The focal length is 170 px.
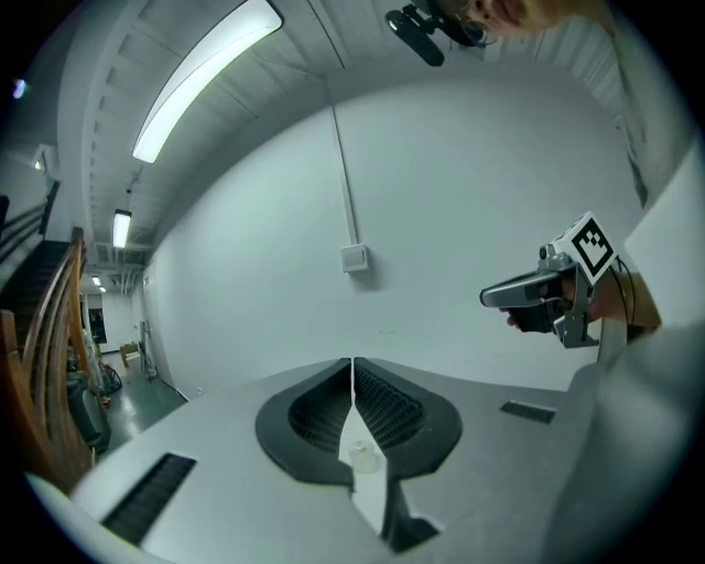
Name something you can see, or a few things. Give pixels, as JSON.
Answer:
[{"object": "container", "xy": [361, 455]}]

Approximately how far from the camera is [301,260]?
672 millimetres

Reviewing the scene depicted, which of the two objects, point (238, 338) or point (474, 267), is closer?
point (474, 267)

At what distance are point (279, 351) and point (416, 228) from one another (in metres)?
0.79

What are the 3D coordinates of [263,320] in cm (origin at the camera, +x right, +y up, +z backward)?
(-43.6, -19.2, -75.0)

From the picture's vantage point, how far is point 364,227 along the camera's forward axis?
0.59 metres

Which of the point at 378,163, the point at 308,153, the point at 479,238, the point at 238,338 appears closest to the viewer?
the point at 479,238

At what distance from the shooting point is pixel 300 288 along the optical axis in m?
0.68

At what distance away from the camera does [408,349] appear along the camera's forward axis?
21.08 inches

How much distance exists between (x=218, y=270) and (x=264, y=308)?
49.4 centimetres

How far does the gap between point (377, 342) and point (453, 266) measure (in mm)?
367

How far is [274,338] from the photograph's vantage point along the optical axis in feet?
2.39

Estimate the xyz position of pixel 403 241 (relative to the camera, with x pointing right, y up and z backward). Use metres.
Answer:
(0.174, 0.134, -0.544)

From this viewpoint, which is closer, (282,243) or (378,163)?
(378,163)

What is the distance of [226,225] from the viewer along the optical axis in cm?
86.6

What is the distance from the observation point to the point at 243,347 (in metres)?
0.81

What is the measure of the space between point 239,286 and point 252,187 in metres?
0.57

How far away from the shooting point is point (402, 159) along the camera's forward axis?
0.54 meters
